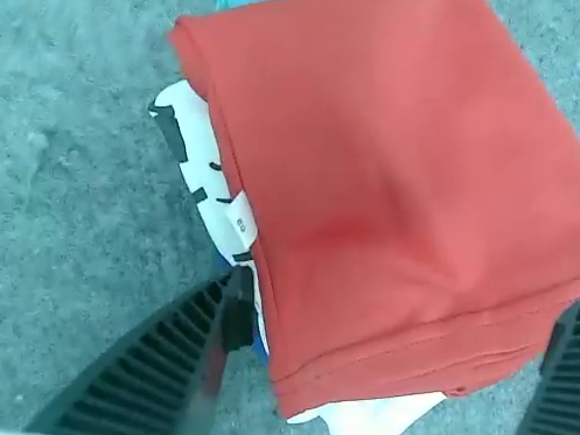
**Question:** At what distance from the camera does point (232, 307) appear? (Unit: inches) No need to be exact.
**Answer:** 5 inches

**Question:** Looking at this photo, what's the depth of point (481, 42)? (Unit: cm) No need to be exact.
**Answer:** 22 centimeters

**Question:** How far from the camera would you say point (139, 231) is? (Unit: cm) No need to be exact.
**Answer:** 25 centimeters

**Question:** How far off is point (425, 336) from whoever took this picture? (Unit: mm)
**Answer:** 196 millimeters

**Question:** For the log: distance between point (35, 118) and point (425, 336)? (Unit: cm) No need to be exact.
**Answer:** 19 centimeters

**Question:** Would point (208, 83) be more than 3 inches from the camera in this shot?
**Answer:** yes

